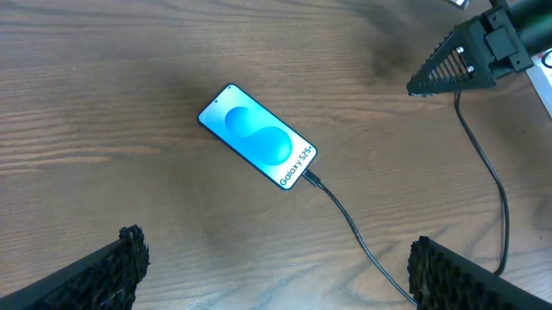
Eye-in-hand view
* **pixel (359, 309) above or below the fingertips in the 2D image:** Below.
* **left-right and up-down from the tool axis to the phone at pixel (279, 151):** Right 1 millimeter, down 88 millimeters.
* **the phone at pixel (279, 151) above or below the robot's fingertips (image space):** Above.
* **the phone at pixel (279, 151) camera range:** 372 millimeters.
